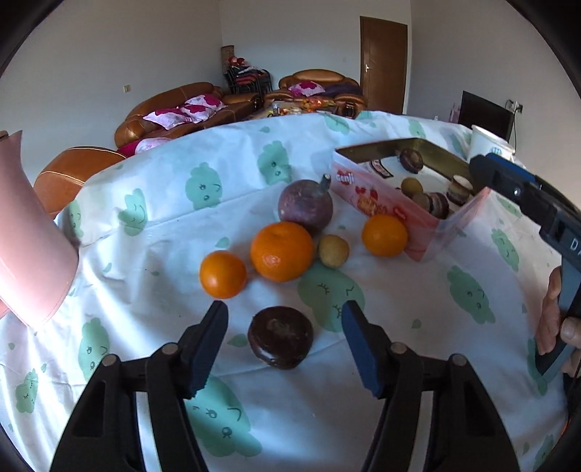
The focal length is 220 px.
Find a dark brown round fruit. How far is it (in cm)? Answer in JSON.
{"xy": [281, 335], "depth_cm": 11.6}
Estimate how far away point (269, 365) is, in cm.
12.2
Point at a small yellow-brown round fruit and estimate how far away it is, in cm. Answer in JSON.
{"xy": [333, 248], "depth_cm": 16.5}
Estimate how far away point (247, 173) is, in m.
0.251
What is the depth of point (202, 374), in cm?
7.1
